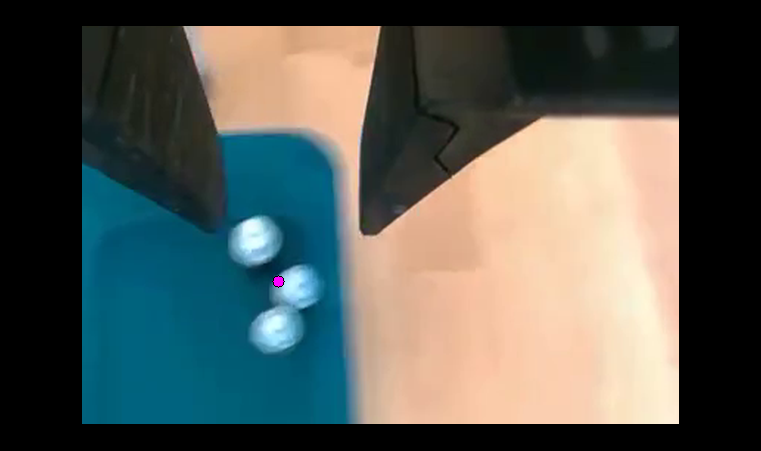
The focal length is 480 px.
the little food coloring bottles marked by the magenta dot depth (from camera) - 22.3 centimetres
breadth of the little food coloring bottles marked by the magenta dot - 2.4 centimetres
